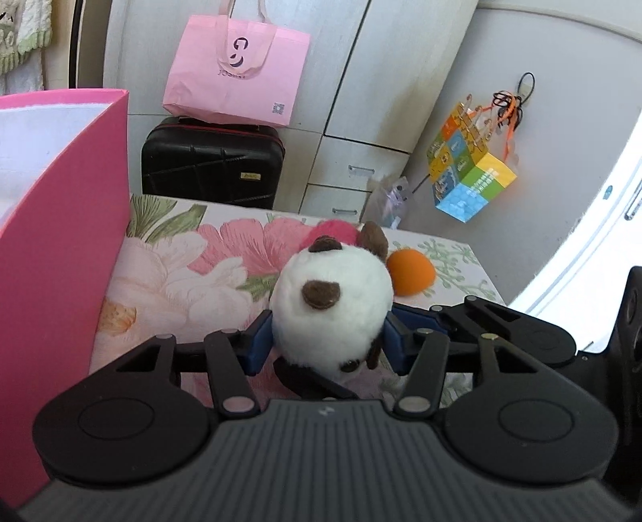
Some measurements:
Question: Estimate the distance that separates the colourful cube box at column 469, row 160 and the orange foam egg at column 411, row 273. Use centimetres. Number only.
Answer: 49.8

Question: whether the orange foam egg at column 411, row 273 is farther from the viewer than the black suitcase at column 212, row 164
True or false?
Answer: false

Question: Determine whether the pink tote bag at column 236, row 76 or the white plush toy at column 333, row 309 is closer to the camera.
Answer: white plush toy

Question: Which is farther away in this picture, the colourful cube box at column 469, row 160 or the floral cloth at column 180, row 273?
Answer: colourful cube box

